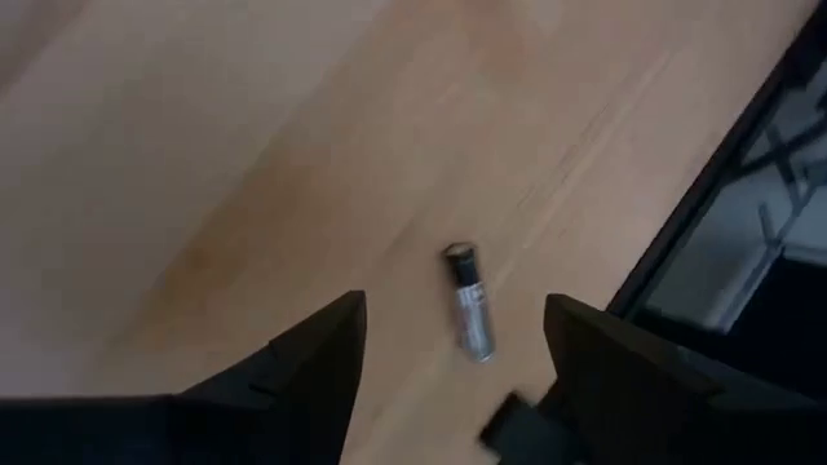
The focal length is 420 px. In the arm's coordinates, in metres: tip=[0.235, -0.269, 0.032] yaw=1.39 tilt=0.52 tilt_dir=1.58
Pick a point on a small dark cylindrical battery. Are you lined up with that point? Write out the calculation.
Small dark cylindrical battery: pixel (460, 256)
Going straight down, the gripper lands at: (399, 274)
Gap right in the image ~ 0.020 m
Gap up in the image ~ 0.005 m
Image right, in the arm's axes = (cos(yaw), sin(yaw)) = (cos(1.39), sin(1.39)) = (0.180, 0.984)
Image up, in the arm's axes = (-sin(yaw), cos(yaw)) = (-0.984, 0.180)
Move = gap right * image right + gap up * image up = 0.020 * (0.180, 0.984) + 0.005 * (-0.984, 0.180) = (-0.001, 0.021) m
New position = tip + move = (0.235, -0.269) + (-0.001, 0.021) = (0.234, -0.248) m
Distance to move = sqrt((-0.001)**2 + 0.021**2) = 0.021 m
Lined up (within 0.02 m)? 0.021 >= 0.02, so no
